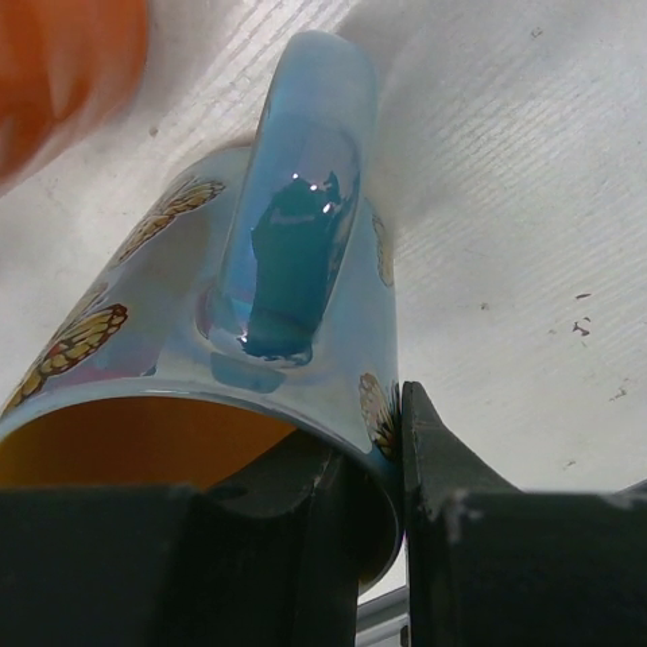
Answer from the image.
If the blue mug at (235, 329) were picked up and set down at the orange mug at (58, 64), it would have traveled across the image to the left.
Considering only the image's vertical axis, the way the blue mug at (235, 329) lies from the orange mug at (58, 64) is down.
